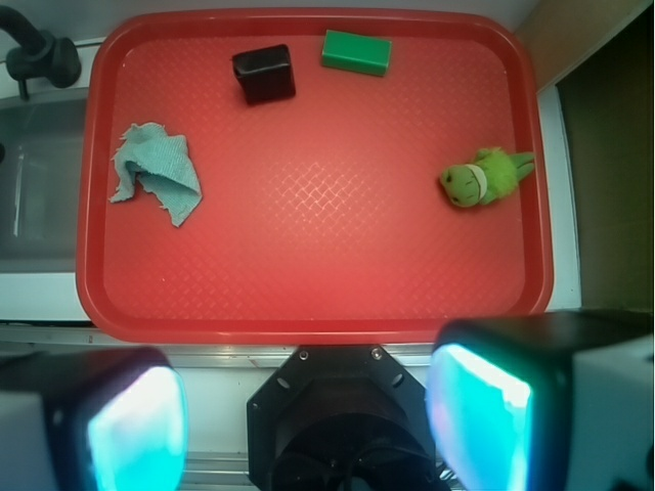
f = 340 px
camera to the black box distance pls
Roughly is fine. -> Looks like 26 centimetres.
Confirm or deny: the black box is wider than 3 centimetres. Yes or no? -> yes
